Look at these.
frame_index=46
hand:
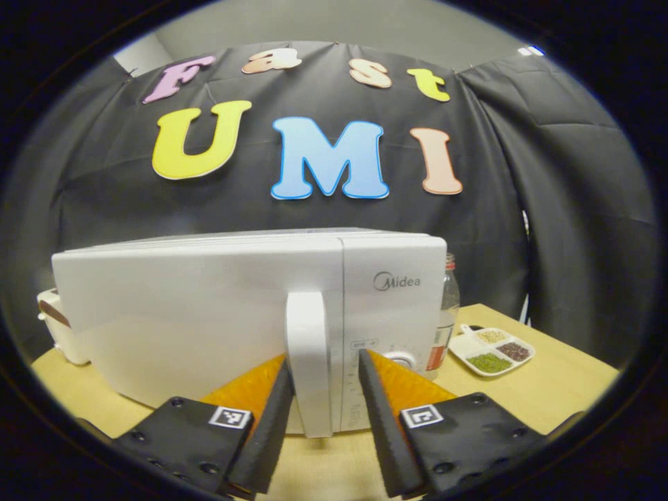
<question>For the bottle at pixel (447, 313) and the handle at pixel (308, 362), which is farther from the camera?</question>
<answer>the bottle</answer>
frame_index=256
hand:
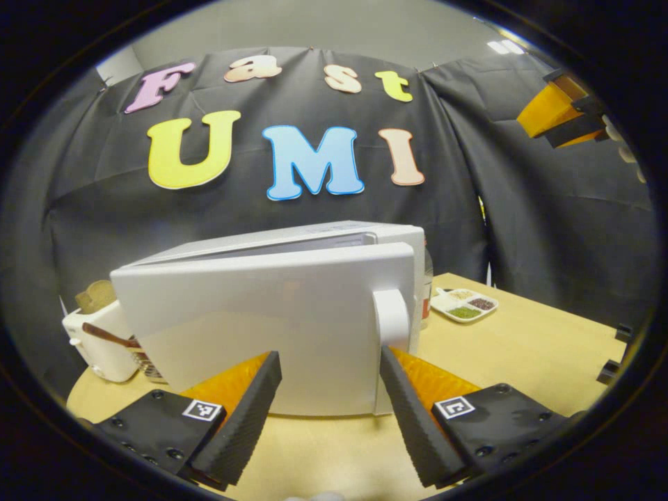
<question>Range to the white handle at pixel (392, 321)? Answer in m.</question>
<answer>approximately 0.147 m</answer>
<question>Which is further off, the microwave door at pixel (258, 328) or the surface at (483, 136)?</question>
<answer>the surface at (483, 136)</answer>
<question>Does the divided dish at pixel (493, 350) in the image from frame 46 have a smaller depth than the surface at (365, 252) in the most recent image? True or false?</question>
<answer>false</answer>
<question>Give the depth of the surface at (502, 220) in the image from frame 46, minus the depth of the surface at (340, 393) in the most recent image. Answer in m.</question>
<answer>0.486 m</answer>
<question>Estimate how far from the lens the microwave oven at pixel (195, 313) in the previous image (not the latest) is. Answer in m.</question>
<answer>approximately 0.115 m</answer>
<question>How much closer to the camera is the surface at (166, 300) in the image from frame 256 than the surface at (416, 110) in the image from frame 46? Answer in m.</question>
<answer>0.509 m</answer>
